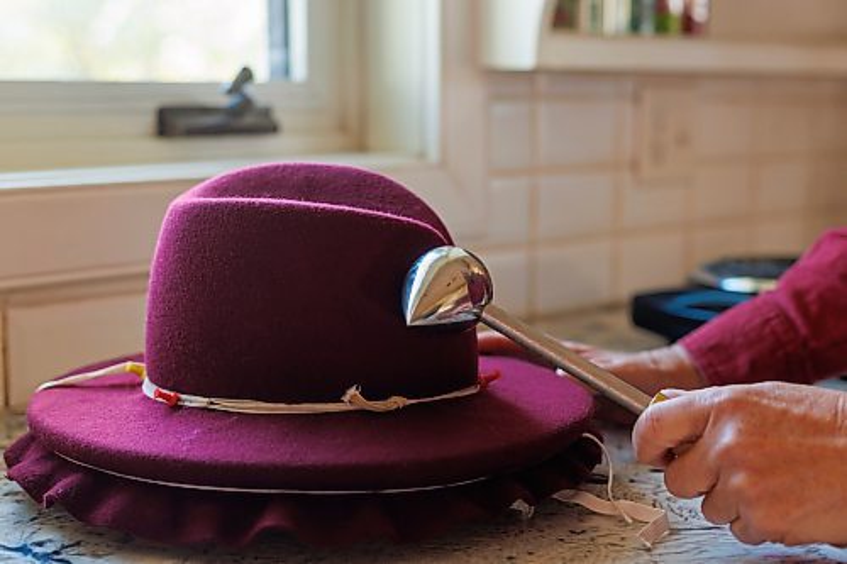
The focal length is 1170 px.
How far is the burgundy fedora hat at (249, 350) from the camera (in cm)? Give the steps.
Opposite edges: (3, 453), (602, 453)
True span ≈ 31.2 cm
Span in pixels = 602 − 3 = 599 px
Depth = focal length × true span ÷ span in pixels = 1170 × 31.2 ÷ 599 = 60.9 cm
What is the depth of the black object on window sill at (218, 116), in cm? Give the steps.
Opposite edges: (156, 115), (273, 111)
True span ≈ 10.8 cm
Span in pixels = √((273 − 156)² + (115 − 111)²) = 117 px
Depth = focal length × true span ÷ span in pixels = 1170 × 10.8 ÷ 117 = 108.0 cm
